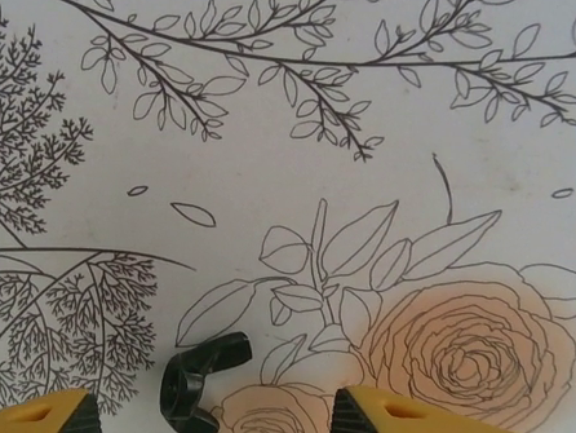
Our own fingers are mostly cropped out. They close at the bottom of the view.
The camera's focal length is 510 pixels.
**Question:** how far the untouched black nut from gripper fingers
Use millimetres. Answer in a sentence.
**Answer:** The distance from the fingertips to the untouched black nut is 7 mm.

